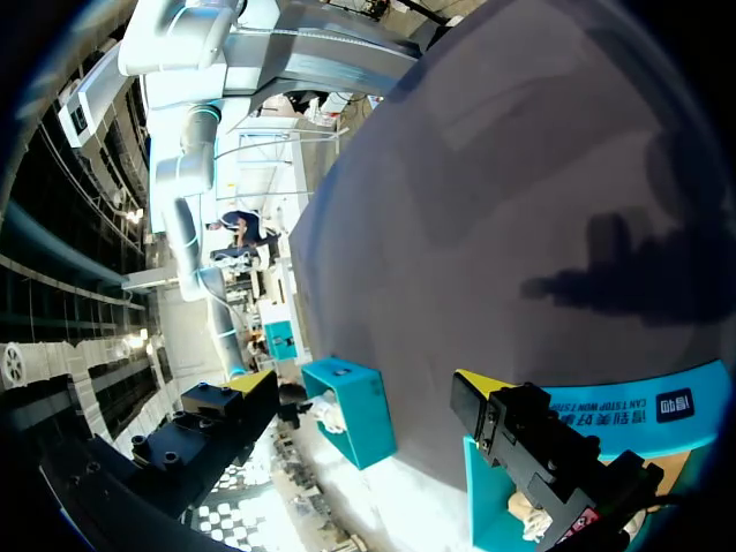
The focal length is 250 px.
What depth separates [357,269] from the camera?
26.70 inches

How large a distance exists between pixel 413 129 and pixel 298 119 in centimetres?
356.7

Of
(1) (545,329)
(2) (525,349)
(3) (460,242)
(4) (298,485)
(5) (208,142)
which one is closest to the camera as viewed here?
(1) (545,329)

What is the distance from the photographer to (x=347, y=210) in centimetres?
68.3

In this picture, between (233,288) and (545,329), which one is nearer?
(545,329)

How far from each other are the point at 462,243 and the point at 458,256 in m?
0.023

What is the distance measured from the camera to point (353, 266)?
27.44 inches

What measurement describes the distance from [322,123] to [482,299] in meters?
2.620

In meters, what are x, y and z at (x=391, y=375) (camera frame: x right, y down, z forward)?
(0.062, 0.259, 0.599)

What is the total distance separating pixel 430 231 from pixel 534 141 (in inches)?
9.75

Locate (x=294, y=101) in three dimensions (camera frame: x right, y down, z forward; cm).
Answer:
(-78.6, -189.4, 206.5)

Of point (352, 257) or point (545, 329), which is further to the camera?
point (352, 257)

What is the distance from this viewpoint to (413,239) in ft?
1.555

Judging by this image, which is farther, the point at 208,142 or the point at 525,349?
the point at 208,142

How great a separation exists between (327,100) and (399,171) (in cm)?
205.5

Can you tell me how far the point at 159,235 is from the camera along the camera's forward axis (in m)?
4.677

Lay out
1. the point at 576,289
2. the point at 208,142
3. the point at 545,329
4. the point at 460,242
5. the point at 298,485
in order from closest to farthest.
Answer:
1. the point at 576,289
2. the point at 545,329
3. the point at 460,242
4. the point at 208,142
5. the point at 298,485

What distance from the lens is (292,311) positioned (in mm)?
1659

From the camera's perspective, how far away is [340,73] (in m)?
0.602

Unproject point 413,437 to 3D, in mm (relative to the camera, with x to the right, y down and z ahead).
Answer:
(123, 429, 540)

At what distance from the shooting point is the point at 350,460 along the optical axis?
60.1 cm

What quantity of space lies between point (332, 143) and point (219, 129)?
1.906 m

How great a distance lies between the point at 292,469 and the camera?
6047mm
